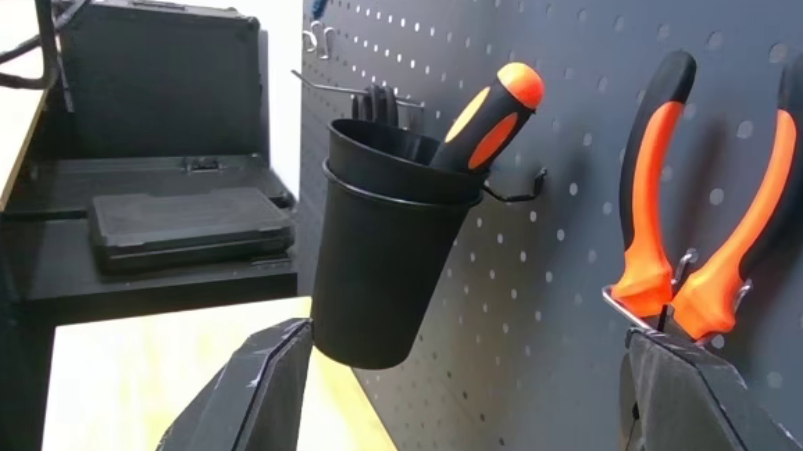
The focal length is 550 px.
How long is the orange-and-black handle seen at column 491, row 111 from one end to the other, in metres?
0.053 metres, roughly.
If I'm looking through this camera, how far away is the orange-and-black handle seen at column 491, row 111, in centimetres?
Its depth is about 23.1 centimetres.
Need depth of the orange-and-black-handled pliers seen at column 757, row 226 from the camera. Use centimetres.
It's roughly 17.5 centimetres from the lens.
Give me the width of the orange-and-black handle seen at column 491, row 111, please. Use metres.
That'd be about 0.024 metres.
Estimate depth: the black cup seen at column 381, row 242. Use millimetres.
I'd estimate 262 millimetres.
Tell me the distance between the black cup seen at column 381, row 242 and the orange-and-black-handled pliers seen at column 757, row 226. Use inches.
Estimated: 6.1 inches.
